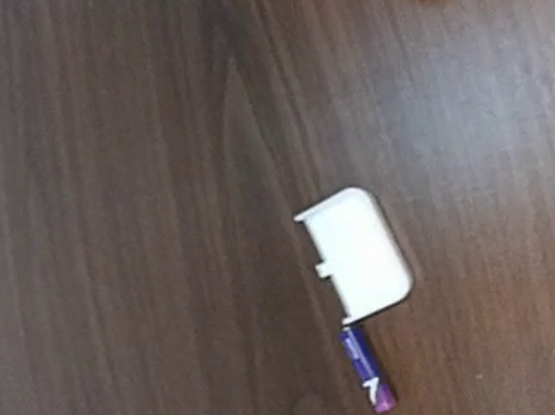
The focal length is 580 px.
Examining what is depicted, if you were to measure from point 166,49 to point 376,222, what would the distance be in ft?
0.521

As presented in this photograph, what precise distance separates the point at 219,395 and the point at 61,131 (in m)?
0.201

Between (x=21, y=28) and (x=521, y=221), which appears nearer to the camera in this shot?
(x=521, y=221)

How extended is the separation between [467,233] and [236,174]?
12.2 centimetres

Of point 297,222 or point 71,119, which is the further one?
point 71,119

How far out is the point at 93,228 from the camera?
0.359 metres

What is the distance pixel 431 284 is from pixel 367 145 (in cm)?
7.0

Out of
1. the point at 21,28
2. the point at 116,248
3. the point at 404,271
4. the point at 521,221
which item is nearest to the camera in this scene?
the point at 521,221

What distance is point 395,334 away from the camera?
0.861 ft

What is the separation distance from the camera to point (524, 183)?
230 mm

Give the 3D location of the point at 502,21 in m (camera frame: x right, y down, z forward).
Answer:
(0.098, -0.080, 0.229)

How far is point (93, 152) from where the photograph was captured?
355mm

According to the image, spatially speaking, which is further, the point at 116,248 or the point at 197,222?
the point at 116,248

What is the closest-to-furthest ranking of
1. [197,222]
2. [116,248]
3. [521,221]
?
[521,221] < [197,222] < [116,248]

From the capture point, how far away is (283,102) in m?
0.285

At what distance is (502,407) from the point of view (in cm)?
23.9

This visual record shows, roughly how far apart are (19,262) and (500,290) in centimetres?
33.3

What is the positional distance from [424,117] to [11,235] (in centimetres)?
31.7

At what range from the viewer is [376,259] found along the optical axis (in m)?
0.261

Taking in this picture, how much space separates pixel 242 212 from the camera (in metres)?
0.301

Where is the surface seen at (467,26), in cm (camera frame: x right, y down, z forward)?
(8.4, -7.9, 23.7)

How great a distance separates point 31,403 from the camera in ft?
1.349

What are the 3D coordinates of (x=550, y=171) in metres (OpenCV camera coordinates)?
(0.114, -0.014, 0.224)
